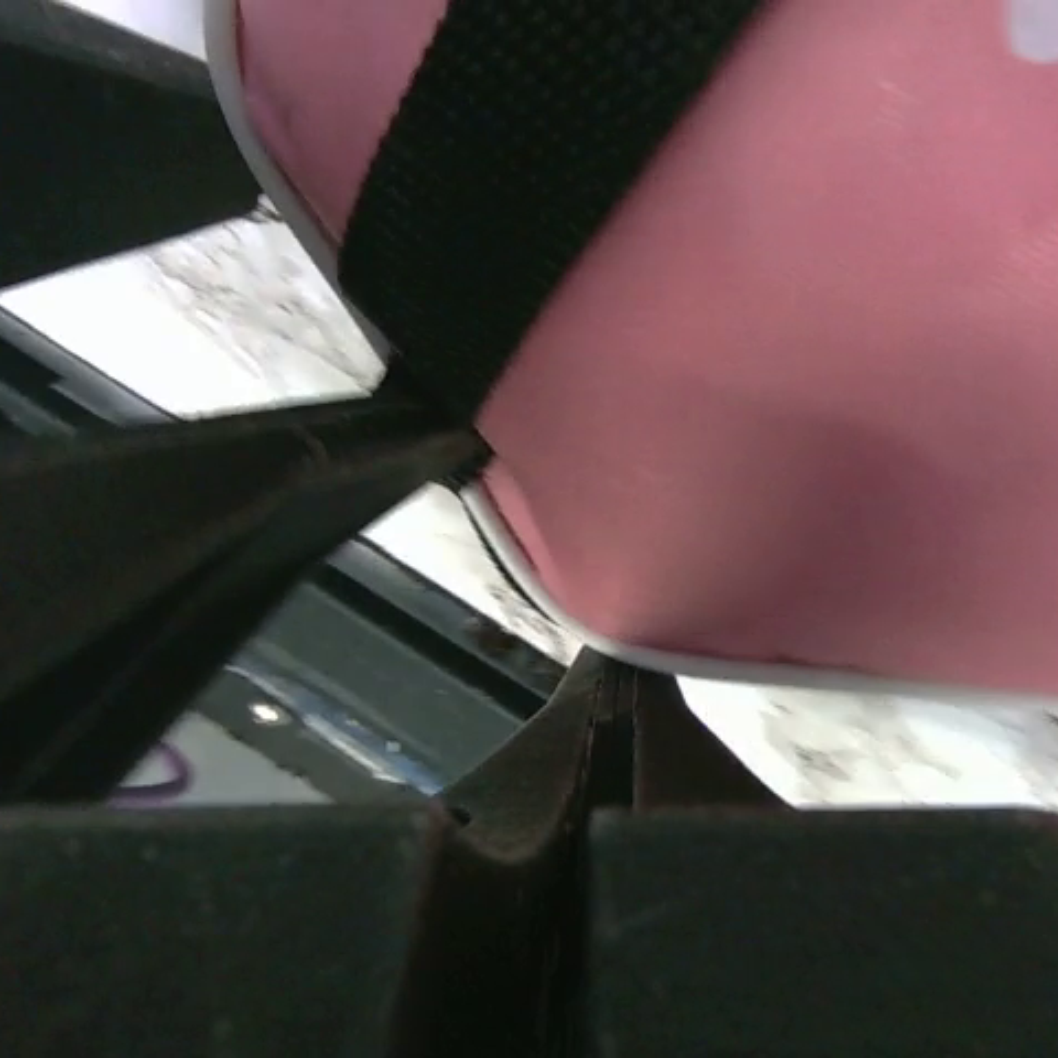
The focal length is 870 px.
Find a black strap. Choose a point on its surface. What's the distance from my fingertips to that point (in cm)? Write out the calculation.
Where the fingertips would meet: pixel (625, 648), depth ≈ 14.9 cm
Black strap: pixel (538, 104), depth ≈ 6.7 cm
Ahead = object depth - fingertip depth = 6.7 - 14.9 = -8.2 cm
Right of the fingertips ≈ -0.3 cm
Down from the fingertips ≈ -5.3 cm
Distance = √(ahead² + right² + down²) = √((-8.2)² + (-0.3)² + (-5.3)²) = 9.8 cm
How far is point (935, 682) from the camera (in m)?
0.10
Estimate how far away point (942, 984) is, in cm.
3.0
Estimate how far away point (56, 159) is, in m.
0.09
